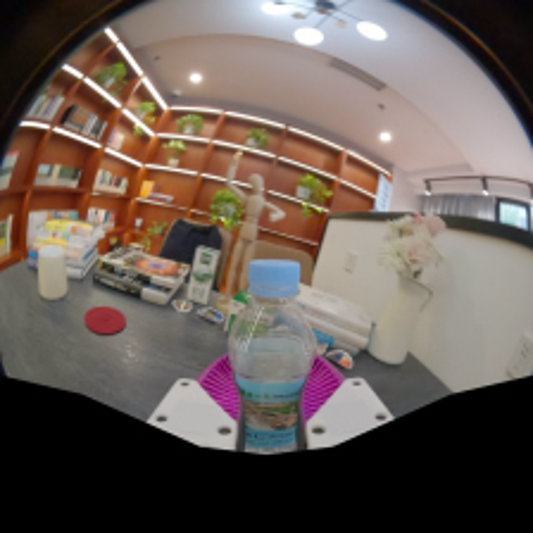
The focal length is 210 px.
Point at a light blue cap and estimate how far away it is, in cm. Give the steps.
Location: (274, 279)
Opposite edges: (273, 260), (273, 296)
Apparent size = 296 - 260 = 36 px
Actual size: about 1.7 cm
Distance from the camera = focal length * actual size / apparent size = 210 * 1.7 / 36 = 9.9 cm
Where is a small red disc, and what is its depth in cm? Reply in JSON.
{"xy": [105, 320], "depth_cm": 26.9}
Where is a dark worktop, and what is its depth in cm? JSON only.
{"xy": [108, 358], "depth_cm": 19.9}
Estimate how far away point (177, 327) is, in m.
0.353
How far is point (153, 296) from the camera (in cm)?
39.3
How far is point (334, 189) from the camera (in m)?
2.337
